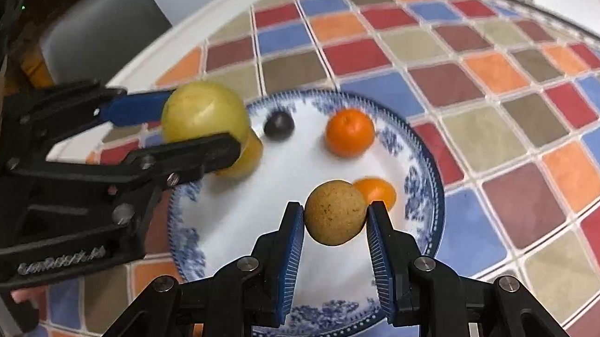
[request] Nearer to camera: the tan fruit at x=334, y=208, or the plate at x=218, y=218?
[reply] The tan fruit is nearer.
[request] How far away does the large orange at x=375, y=189 sit from the point where this was shot (m)?
[reply] It's 0.185 m away.
[request] Find the real distance, not the image one, between the large orange at x=375, y=189 and the plate at x=218, y=218. I need it in m.
[reply] Estimated: 0.125 m.
[request] Tell me the width of the tan fruit at x=334, y=208 in the real world. I need it in m.
[reply] Best guess: 0.028 m.
